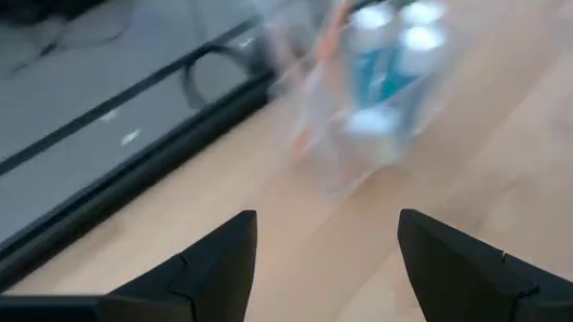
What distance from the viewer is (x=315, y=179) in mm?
260

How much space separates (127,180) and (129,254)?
0.053 metres

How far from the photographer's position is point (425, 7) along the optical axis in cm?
21.9

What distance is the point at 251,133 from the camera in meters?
0.292

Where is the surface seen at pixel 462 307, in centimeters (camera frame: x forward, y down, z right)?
(7.2, 3.1, 3.7)

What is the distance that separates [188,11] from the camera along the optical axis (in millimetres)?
1892

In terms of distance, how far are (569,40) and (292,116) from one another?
0.296 metres

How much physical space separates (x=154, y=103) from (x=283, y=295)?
1.437m

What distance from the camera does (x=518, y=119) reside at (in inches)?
11.34

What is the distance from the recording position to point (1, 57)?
5.630ft

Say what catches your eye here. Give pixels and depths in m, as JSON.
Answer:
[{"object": "station", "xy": [378, 103], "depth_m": 0.232}]

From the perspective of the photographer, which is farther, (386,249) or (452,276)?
(386,249)

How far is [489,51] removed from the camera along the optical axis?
33.9cm

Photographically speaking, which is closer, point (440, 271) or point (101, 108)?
point (440, 271)

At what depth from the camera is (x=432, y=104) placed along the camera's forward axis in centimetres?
30.2

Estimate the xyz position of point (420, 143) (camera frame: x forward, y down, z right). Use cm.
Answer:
(27.8, -1.4, 10.7)

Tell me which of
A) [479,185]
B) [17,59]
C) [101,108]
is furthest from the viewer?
[17,59]

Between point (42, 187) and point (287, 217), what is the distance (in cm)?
134.7
